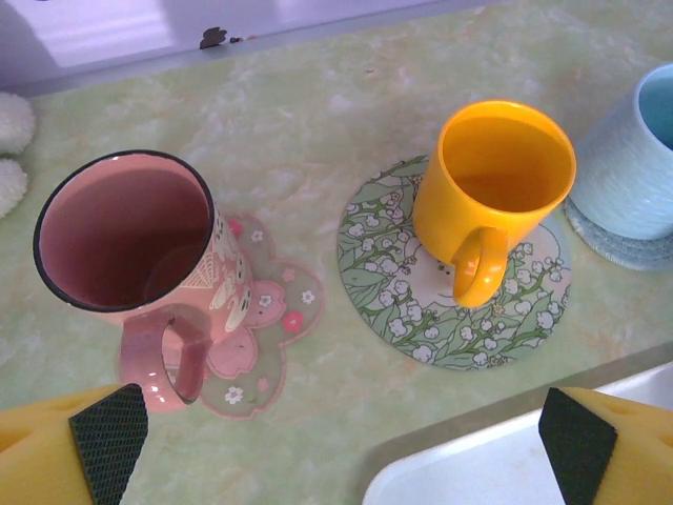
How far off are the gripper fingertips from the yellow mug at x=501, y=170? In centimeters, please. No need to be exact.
25 cm
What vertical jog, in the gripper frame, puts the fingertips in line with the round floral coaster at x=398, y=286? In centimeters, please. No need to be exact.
10 cm down
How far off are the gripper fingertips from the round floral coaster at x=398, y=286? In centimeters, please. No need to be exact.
22 cm
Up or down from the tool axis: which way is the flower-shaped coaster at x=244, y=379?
down
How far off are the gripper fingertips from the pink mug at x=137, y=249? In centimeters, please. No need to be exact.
22 cm
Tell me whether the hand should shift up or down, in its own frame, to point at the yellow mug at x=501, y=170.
down
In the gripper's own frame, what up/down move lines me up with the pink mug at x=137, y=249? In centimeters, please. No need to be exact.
6 cm down
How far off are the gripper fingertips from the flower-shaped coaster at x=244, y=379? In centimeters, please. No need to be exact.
21 cm
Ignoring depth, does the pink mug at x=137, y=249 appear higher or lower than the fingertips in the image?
higher
